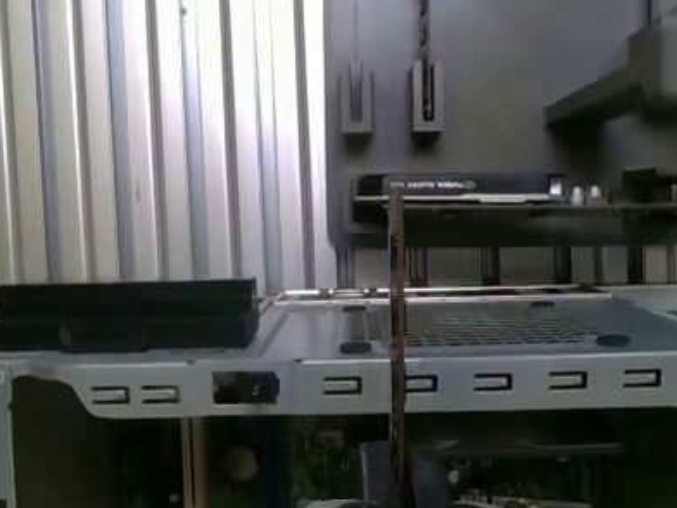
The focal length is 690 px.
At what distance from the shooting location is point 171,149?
36.7 cm

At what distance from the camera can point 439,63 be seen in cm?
34.3

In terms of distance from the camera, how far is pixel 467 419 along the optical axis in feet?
0.71

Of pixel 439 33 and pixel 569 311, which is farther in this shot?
pixel 439 33

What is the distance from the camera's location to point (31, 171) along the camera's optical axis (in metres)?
0.37

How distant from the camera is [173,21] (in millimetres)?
364

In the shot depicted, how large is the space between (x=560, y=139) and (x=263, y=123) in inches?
6.18

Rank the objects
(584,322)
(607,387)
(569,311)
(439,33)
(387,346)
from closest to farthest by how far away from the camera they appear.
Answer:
(607,387)
(387,346)
(584,322)
(569,311)
(439,33)

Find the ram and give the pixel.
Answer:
[396,334]

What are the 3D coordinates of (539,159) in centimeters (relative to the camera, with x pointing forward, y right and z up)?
(35.6, 10.6, 4.9)

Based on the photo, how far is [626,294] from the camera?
35.9cm

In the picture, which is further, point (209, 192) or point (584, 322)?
point (209, 192)

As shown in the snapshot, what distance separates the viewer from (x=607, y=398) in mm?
199

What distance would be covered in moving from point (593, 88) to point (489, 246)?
0.11 metres

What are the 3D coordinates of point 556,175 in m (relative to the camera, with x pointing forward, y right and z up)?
(0.292, 0.094, 0.034)

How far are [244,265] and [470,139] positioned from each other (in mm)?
137

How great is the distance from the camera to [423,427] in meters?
0.22

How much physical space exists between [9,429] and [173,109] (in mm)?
204
